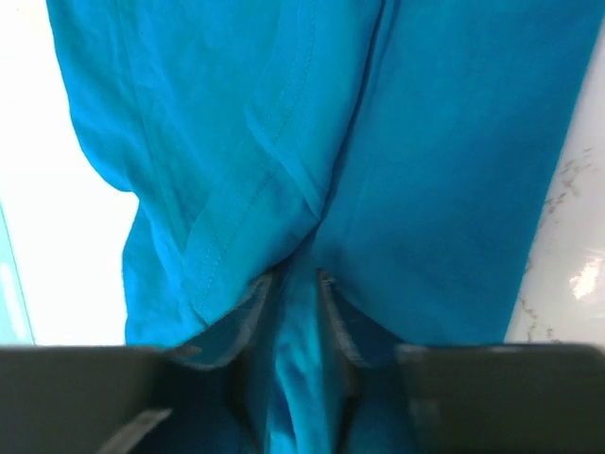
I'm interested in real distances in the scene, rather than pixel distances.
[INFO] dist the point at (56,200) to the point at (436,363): 320 millimeters
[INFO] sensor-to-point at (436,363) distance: 33 millimeters
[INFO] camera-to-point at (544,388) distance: 31 millimeters
